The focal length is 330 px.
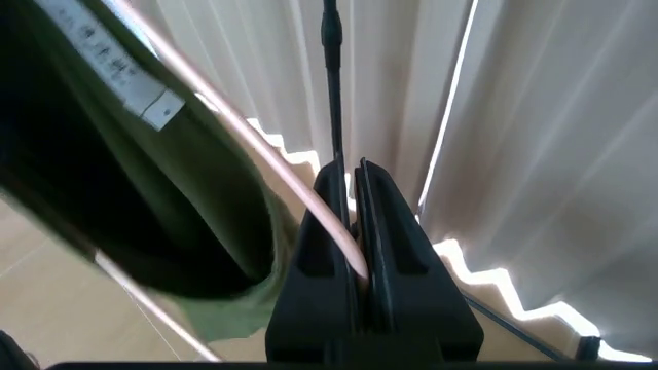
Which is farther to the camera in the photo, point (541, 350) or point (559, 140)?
point (541, 350)

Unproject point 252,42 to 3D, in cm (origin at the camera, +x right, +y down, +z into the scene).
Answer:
(-24.1, -46.3, 104.6)

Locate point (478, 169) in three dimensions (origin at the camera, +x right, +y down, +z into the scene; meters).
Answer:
(0.354, -0.047, 0.783)

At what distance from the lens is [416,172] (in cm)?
91.7

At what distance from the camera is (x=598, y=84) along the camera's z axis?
0.481 m

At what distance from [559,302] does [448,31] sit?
0.820 m

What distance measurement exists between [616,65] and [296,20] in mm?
641

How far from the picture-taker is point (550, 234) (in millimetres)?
775

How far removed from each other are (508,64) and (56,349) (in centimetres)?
161.5

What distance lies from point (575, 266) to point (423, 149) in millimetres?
436

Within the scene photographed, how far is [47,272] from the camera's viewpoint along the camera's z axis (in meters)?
1.350

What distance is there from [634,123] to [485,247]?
50.0cm

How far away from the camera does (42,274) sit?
134.8 cm

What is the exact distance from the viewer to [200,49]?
1.338 metres

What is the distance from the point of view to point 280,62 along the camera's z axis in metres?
1.031

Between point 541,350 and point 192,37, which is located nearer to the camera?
point 541,350

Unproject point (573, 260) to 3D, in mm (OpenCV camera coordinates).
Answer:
(560, 163, 755)

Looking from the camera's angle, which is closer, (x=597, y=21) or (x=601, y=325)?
(x=597, y=21)

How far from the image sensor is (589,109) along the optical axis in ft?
1.688

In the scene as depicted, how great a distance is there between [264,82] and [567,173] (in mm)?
943

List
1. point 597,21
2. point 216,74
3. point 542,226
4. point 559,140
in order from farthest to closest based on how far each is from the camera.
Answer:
point 216,74 > point 542,226 > point 559,140 > point 597,21

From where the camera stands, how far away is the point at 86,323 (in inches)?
47.57

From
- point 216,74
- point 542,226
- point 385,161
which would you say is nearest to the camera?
point 542,226
